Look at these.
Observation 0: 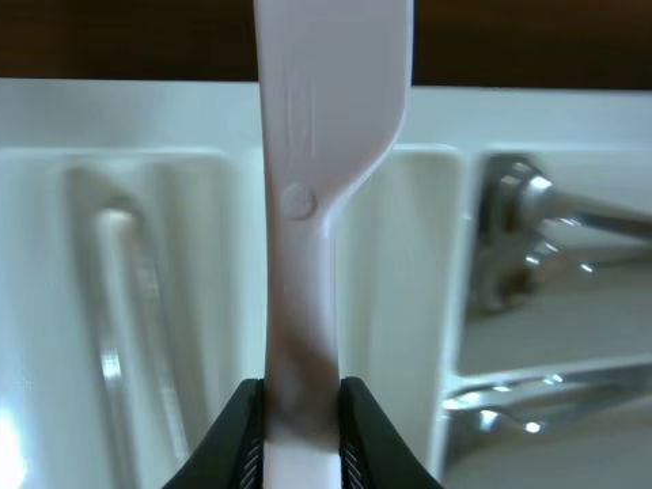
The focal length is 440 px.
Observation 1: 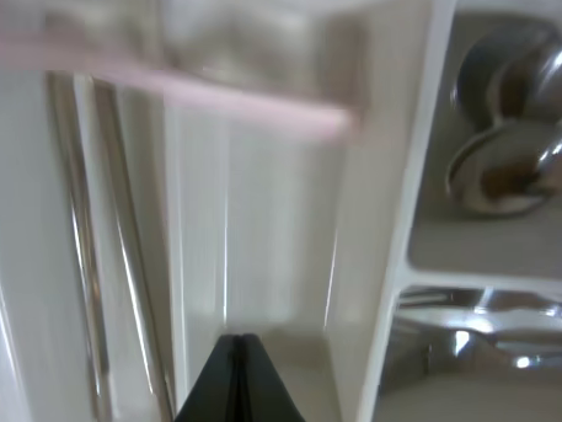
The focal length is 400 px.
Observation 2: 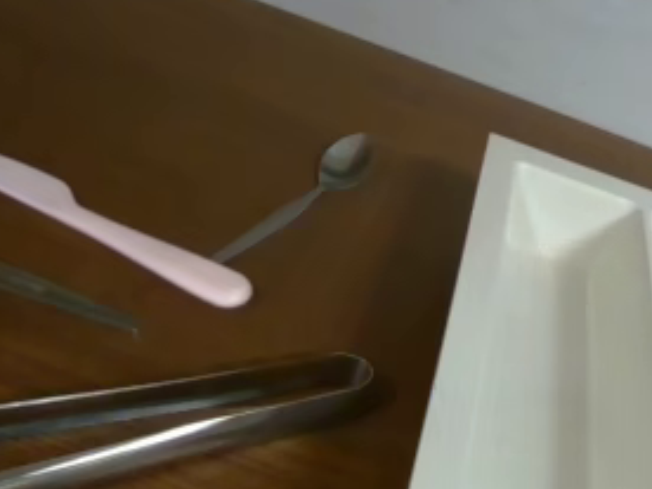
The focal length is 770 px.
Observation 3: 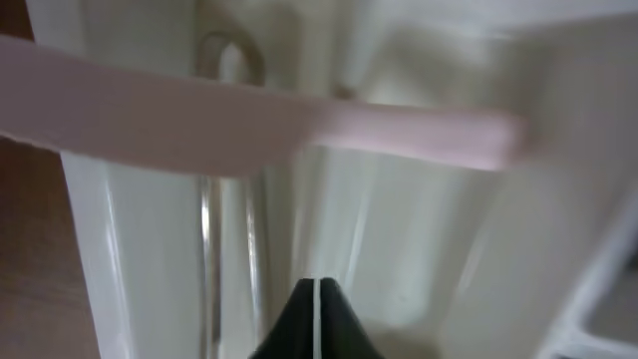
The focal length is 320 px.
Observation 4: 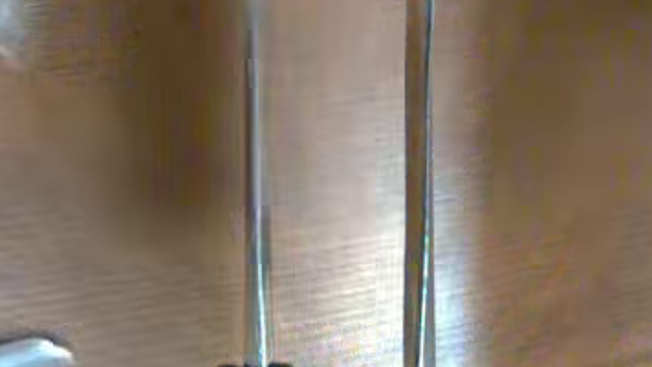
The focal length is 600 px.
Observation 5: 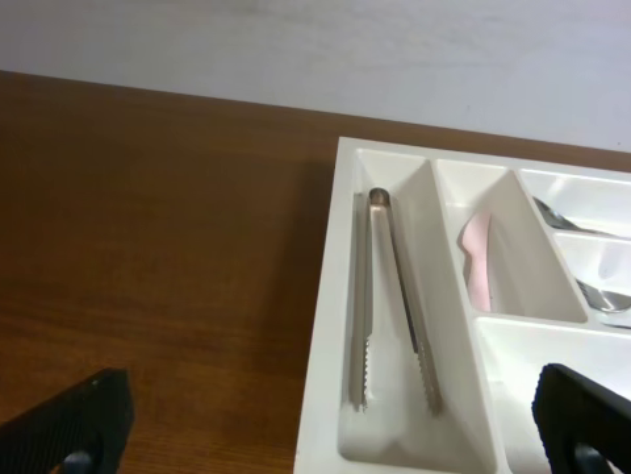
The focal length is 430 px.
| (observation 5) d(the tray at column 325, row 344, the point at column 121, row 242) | 22 cm |
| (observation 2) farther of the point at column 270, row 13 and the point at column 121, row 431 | the point at column 270, row 13 |
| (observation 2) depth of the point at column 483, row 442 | 31 cm |
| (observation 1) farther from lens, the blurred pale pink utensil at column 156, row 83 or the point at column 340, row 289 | the point at column 340, row 289 |
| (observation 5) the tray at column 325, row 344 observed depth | 23 cm |
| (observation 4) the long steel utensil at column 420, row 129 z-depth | 13 cm |
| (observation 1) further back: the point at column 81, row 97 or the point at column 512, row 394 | the point at column 512, row 394 |
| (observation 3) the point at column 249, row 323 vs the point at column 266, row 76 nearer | the point at column 266, row 76 |
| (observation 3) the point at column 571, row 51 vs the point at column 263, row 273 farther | the point at column 263, row 273 |
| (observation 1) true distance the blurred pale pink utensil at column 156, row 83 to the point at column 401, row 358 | 19 cm |
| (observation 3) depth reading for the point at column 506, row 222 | 14 cm |
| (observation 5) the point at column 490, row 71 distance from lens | 54 cm |
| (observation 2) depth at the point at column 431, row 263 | 40 cm |
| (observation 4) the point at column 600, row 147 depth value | 14 cm |
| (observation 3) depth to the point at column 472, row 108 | 12 cm |
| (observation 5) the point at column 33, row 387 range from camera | 26 cm |
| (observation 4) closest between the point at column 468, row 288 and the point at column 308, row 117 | the point at column 308, row 117 |
